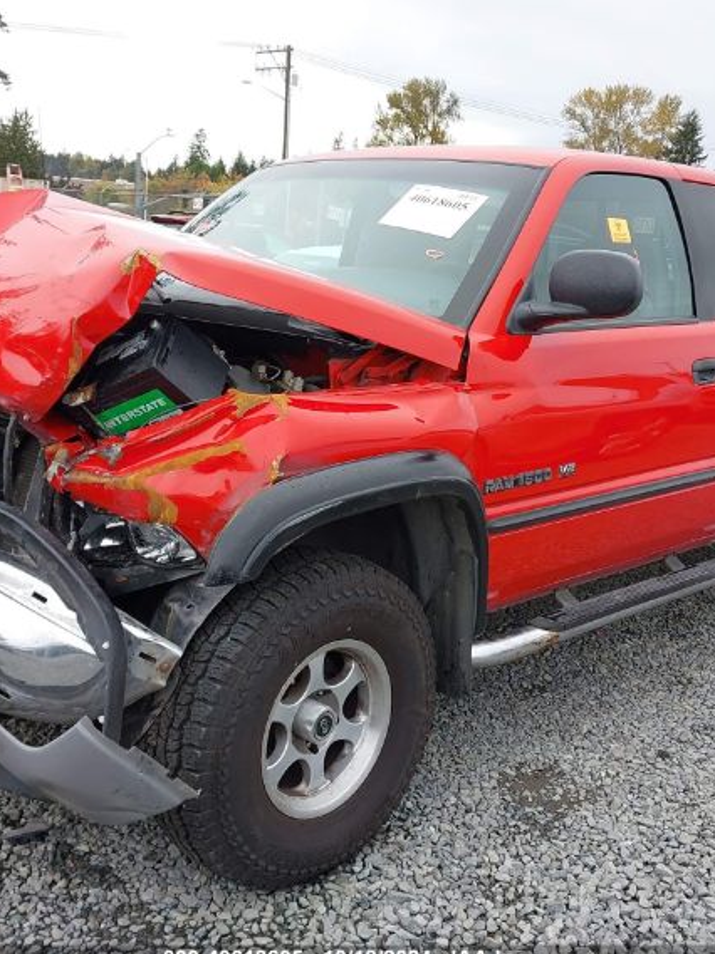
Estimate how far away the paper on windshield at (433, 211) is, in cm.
312.5
